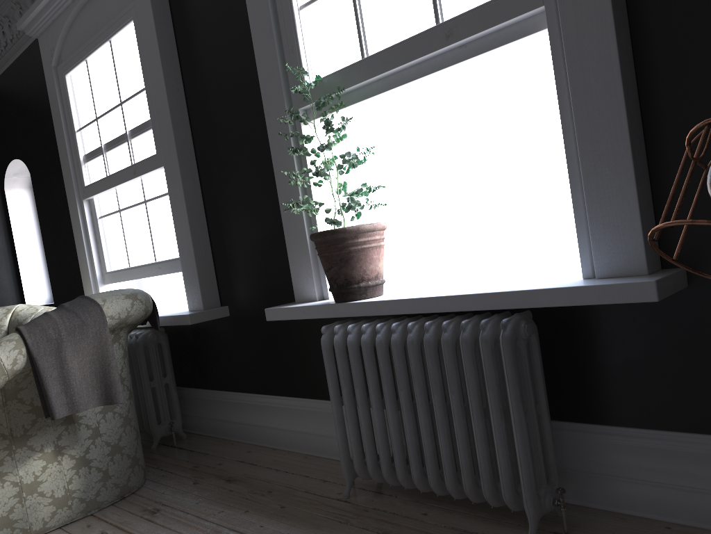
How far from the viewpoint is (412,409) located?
2584 mm

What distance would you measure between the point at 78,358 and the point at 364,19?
2109mm

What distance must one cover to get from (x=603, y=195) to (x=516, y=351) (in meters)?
0.63

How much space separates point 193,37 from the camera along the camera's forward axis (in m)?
3.87

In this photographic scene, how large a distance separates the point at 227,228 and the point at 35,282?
4.02 m

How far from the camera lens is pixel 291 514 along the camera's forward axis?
9.26 feet

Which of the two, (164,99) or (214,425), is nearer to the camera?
(164,99)

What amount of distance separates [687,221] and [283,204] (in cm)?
232

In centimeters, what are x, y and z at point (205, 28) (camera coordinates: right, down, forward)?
(-92, -153, 378)

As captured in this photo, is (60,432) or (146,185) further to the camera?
(146,185)

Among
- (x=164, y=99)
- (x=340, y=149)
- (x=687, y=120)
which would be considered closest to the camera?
(x=687, y=120)

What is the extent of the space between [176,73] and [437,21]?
6.94 ft

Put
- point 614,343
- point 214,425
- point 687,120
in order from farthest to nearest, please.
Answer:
point 214,425
point 614,343
point 687,120

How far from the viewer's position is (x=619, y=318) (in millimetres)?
2282

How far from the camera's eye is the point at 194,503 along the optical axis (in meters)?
3.15

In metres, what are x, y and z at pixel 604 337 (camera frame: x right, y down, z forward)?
(0.94, 0.22, 2.33)

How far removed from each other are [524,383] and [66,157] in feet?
14.4

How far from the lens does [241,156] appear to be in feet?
12.2

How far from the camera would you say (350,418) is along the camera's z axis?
282cm

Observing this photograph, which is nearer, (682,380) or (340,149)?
(682,380)

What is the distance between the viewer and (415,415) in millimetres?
2787

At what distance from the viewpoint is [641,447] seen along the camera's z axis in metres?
2.28

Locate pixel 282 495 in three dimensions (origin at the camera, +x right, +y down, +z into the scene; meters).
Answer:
(-0.36, 1.07, 3.06)
